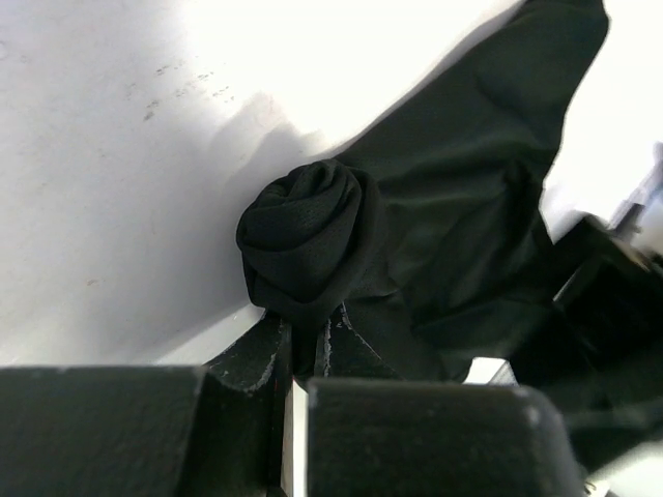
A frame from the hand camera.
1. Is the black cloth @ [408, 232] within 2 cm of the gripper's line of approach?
no
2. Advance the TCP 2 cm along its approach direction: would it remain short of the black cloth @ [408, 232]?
yes
